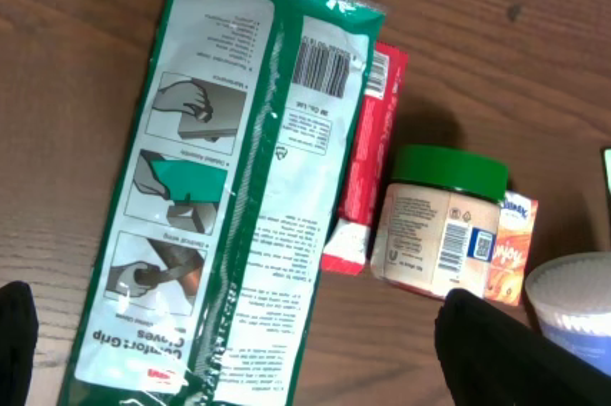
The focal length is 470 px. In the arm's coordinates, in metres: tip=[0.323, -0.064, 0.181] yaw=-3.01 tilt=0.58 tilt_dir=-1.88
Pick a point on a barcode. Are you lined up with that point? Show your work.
Barcode: pixel (322, 62)
Going straight down, the gripper lands at: (157, 227)
Offset right in the image ≈ 0.099 m
Offset up in the image ≈ 0.101 m
Image right, in the arm's axes = (cos(yaw), sin(yaw)) = (cos(-3.01), sin(-3.01)) = (-0.991, -0.131)
Image up, in the arm's axes = (-sin(yaw), cos(yaw)) = (0.131, -0.991)
Move = offset right * image right + offset up * image up = 0.099 * (-0.991, -0.131) + 0.101 * (0.131, -0.991) = (-0.085, -0.113) m
Target = tip + move = (0.323, -0.064) + (-0.085, -0.113) = (0.238, -0.177) m
Length of the move = sqrt((-0.085)^2 + (-0.113)^2) = 0.141 m
Lined up (within 0.02 m)? 0.141 >= 0.02, so no
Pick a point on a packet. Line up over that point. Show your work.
Packet: pixel (205, 279)
Going straight down, the gripper lands at: (157, 227)
Offset right in the image ≈ 0.027 m
Offset up in the image ≈ -0.030 m
Image right, in the arm's axes = (cos(yaw), sin(yaw)) = (cos(-3.01), sin(-3.01)) = (-0.991, -0.131)
Image up, in the arm's axes = (-sin(yaw), cos(yaw)) = (0.131, -0.991)
Move = offset right * image right + offset up * image up = 0.027 * (-0.991, -0.131) + (-0.030) * (0.131, -0.991) = (-0.031, 0.026) m
Target = tip + move = (0.323, -0.064) + (-0.031, 0.026) = (0.292, -0.038) m
Length of the move = sqrt((-0.031)^2 + 0.026^2) = 0.040 m
Lined up already (within 0.02 m)? 0.040 >= 0.02, so no
